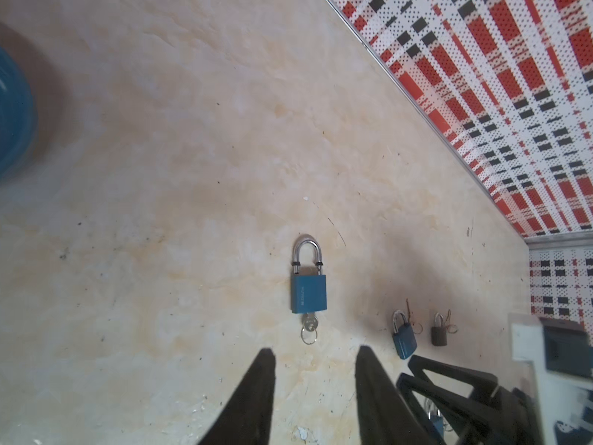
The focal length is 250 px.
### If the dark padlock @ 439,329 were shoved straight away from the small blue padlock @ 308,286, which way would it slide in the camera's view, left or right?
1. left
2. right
2

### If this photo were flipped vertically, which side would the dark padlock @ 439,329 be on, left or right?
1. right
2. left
1

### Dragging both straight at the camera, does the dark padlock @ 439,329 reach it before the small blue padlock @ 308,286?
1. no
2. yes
1

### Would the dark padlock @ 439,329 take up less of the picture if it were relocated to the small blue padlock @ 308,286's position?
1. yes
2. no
2

